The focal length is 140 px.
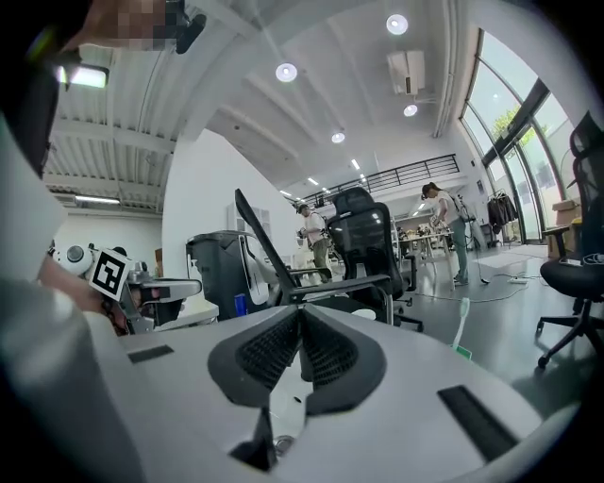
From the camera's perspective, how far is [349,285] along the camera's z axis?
1.253 ft

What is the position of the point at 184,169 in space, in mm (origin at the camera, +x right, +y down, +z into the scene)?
(-1559, -902, 1451)

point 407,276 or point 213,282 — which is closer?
point 407,276

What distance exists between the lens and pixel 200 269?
3.833ft

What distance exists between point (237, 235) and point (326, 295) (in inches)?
48.63

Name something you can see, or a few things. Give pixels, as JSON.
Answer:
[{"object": "blue bottle", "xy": [240, 305]}]

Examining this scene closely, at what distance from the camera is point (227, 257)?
1238 millimetres

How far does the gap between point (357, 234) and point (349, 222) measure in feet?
0.32

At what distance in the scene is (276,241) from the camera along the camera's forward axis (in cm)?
339.4

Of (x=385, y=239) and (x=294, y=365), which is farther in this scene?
(x=385, y=239)

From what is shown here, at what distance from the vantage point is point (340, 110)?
3833mm

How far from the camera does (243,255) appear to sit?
137.2 centimetres

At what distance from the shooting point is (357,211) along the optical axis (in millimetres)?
871

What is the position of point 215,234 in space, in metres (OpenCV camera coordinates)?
(-0.801, -0.032, 1.191)

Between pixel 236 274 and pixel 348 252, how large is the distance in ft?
3.41

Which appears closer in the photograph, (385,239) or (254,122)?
(385,239)

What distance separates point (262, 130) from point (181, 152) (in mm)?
4523

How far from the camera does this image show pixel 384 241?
81.4cm
